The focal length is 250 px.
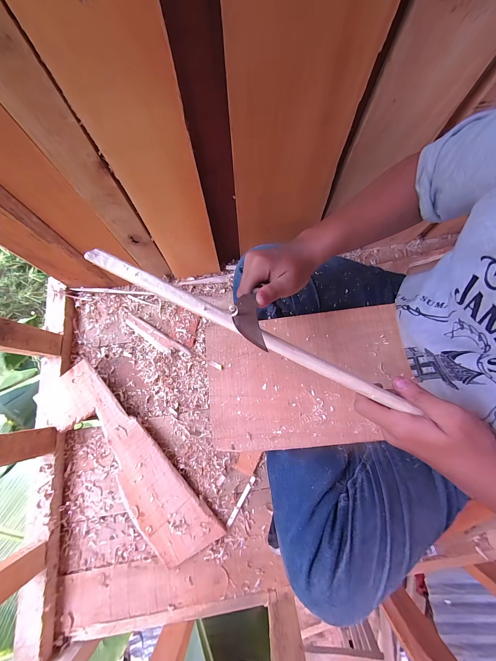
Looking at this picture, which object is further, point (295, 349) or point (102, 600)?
point (102, 600)

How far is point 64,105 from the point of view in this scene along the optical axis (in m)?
0.263

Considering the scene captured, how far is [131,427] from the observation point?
0.525 meters

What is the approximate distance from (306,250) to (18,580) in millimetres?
686

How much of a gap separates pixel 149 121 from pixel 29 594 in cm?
80.5

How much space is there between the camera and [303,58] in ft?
0.822

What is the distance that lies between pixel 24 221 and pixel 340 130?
495 mm

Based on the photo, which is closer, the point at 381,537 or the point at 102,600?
the point at 381,537

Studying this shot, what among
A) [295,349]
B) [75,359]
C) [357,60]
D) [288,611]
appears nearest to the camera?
[295,349]

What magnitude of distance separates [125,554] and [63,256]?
1.991 feet

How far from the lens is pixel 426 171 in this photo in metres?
0.297

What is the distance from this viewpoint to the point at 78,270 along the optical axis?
54.5 cm

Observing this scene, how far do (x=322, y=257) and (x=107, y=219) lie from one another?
0.365m

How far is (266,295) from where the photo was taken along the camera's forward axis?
261 millimetres

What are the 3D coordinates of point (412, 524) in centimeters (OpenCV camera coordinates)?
(21.9, 25.9, 33.1)

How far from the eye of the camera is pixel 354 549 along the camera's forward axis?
29.8 cm

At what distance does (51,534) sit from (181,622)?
0.299m

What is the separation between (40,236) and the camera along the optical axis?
1.408 feet

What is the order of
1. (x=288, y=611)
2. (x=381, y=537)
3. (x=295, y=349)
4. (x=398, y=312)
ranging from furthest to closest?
(x=288, y=611) > (x=398, y=312) > (x=381, y=537) > (x=295, y=349)

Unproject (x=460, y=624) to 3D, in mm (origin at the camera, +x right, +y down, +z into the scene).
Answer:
(975, 1345, 1135)

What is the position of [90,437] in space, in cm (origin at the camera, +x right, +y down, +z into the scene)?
(-35.0, 23.8, 55.0)

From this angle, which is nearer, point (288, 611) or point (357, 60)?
point (357, 60)

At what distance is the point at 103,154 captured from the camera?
319mm
